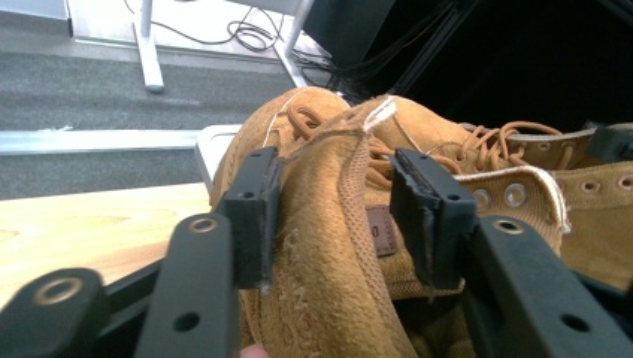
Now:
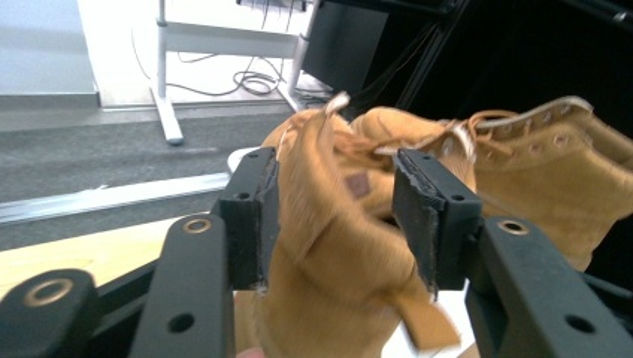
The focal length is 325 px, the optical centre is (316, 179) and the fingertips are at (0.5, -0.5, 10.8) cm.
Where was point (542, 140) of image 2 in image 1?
[603, 179]
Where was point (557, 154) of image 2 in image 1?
[620, 200]
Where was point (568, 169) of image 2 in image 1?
[623, 219]
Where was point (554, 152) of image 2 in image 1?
[617, 197]
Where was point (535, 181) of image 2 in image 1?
[578, 225]
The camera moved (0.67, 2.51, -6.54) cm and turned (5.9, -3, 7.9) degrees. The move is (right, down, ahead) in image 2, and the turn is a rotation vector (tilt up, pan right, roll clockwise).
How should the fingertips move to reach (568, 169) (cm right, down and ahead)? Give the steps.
In image 1: (623, 219)
Lens distortion: small
With the camera's turn undone = (623, 219) rotated by (-5.9, 3, -7.9) degrees = (666, 209)
Shift in x = 666 - 568 = 98 px
Pixels from centre = 666 - 316 = 350 px
Depth = (focal length * move right - pixels from centre * move ahead) / shift = (325 * 0.67 - 350 * (-6.54)) / 98 = (217.75 - (-2289)) / 98 = 2506.75 / 98 = 25.6 cm
Right of the camera ≈ 20.1 cm
Down from the camera ≈ -0.8 cm
From the fingertips = (right, down, depth) - fingertips = (20.1, -0.8, 25.6) - (0.5, -0.5, 10.8) = (19.6, -0.3, 14.8) cm
Between the fingers? no
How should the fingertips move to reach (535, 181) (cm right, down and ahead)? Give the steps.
In image 1: (578, 225)
Lens distortion: small
With the camera's turn undone = (578, 225) rotated by (-5.9, 3, -7.9) degrees = (618, 222)
Shift in x = 618 - 535 = 83 px
Pixels from centre = 618 - 316 = 302 px
Depth = (focal length * move right - pixels from centre * move ahead) / shift = (325 * 0.67 - 302 * (-6.54)) / 83 = (217.75 - (-1975.08)) / 83 = 2192.83 / 83 = 26.4 cm
Right of the camera = (x - centre x) * depth / focal length = (535 - 316) * 26.4 / 325 = 17.8 cm
Down from the camera = (y - centre y) * depth / focal length = (181 - 179) * 26.4 / 325 = 0.2 cm
From the fingertips = (right, down, depth) - fingertips = (17.8, 0.2, 26.4) - (0.5, -0.5, 10.8) = (17.3, 0.7, 15.6) cm
Between the fingers? no
